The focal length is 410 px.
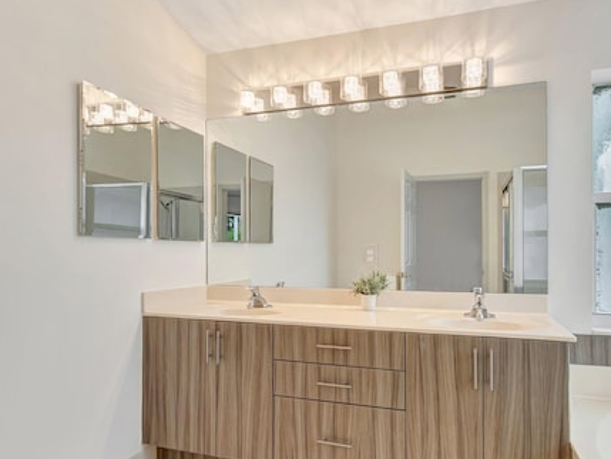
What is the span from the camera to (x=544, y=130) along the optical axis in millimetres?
2003

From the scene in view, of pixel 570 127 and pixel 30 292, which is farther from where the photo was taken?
pixel 570 127

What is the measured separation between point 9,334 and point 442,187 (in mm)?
2007

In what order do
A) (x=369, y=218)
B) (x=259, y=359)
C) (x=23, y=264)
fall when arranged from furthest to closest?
(x=369, y=218), (x=259, y=359), (x=23, y=264)

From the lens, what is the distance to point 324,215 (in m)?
2.47

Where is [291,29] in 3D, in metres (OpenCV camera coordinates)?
(-0.07, -1.13, 2.44)

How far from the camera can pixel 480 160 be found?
6.98ft

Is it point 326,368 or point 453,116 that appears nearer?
point 326,368

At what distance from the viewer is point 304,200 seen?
2.54 metres

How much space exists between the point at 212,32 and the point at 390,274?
1747 mm

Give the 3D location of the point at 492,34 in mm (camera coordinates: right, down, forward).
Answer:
(972, -1003, 2118)

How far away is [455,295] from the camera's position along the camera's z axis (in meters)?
2.13

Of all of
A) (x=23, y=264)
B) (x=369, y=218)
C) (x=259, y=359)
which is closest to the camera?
(x=23, y=264)

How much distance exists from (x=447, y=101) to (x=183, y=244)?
168 centimetres

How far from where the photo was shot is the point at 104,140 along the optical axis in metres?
1.98

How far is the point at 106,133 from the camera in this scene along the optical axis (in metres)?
1.99

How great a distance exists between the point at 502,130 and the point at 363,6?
0.97m

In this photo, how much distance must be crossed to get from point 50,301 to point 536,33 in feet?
8.28

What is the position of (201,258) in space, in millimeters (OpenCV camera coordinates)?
(-628, 186, 2622)

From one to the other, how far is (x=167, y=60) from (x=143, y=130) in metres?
0.49

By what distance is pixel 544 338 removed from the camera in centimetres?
147

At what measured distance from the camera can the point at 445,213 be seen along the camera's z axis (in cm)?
219

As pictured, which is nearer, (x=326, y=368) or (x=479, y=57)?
(x=326, y=368)
